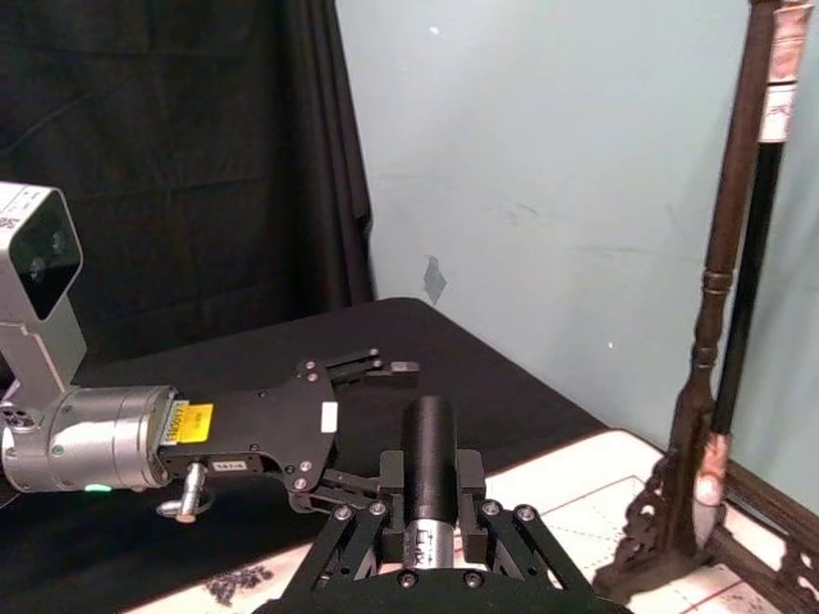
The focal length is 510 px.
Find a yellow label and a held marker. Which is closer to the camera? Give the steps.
Yellow label: pixel (193, 417), depth ≈ 28.2 cm
Held marker: pixel (431, 441), depth ≈ 15.2 cm
Compare the depths: 15.2 < 28.2
Closer to the camera: held marker
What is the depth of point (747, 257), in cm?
20.4
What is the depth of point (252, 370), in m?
0.621
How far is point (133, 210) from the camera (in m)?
0.802
